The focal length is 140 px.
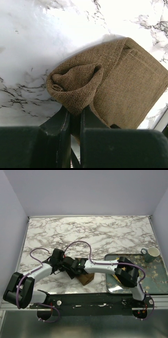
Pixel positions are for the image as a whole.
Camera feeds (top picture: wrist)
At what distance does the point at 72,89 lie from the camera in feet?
0.414

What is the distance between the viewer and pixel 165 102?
0.970 ft

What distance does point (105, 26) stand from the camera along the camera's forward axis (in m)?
0.134

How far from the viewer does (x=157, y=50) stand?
0.642ft

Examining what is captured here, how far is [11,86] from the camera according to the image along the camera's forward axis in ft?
0.377

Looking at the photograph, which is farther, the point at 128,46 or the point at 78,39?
the point at 128,46

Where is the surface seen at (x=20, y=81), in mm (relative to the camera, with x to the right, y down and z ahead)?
(-54, -2, 117)

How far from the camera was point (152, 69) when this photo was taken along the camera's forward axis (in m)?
0.208

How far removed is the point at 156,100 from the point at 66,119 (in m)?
0.225

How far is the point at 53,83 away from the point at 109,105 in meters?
0.098

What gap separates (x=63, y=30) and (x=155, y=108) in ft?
0.841

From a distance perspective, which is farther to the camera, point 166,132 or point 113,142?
point 166,132

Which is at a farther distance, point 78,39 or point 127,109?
point 127,109

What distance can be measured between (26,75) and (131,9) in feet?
0.402

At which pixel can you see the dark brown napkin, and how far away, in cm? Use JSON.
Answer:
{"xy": [128, 84], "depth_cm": 19.3}

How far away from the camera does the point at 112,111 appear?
201mm

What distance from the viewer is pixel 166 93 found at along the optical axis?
10.90 inches

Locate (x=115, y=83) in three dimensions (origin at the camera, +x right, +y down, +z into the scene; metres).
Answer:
(0.041, -0.001, 0.178)
